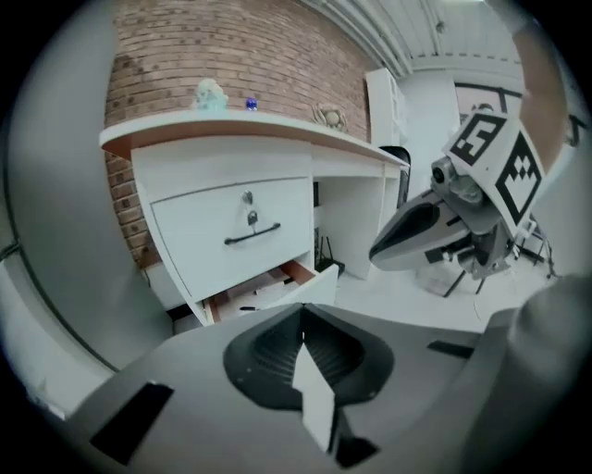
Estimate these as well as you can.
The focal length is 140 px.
How far is the surface at (288, 169) located from the surface at (228, 279)? (in cm) Answer: Around 24.6 centimetres
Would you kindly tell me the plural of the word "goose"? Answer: Geese.
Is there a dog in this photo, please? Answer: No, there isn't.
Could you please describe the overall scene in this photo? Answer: A white desk with drawers stands against a brick wall in a bright room, with a few small items on top. Robotic gripper parts fill the foreground, and another gripper with black-and-white square markers appears on the right.
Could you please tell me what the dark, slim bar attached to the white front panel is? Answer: A drawer handle.
Is the open drawer at (269, 290) nearer the camera than the surface at (207, 213), or is it the reverse? Answer: The surface at (207, 213)
